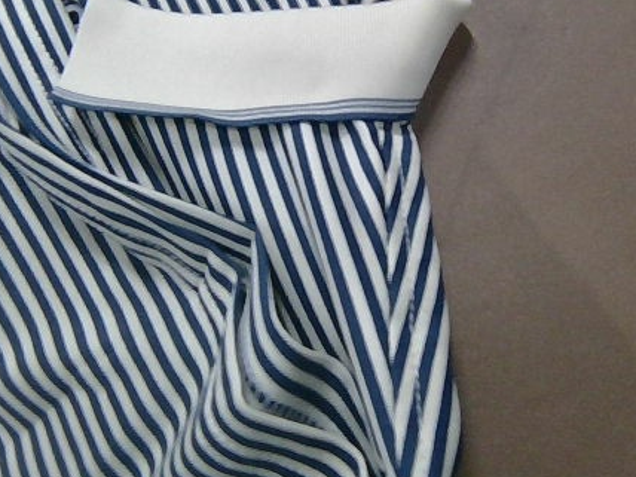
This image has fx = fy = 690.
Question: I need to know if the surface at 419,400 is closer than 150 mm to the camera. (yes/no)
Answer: no

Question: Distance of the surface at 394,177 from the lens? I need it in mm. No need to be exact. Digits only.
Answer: 203

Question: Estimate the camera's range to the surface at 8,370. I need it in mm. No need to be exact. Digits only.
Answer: 224

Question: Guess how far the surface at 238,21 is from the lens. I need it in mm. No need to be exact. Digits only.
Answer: 222

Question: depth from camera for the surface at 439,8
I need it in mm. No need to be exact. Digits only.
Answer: 206

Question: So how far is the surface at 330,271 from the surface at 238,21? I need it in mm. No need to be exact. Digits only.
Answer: 88

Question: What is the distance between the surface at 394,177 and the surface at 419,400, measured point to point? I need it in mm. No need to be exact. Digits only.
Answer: 64

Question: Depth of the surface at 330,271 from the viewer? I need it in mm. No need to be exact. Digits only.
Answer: 202

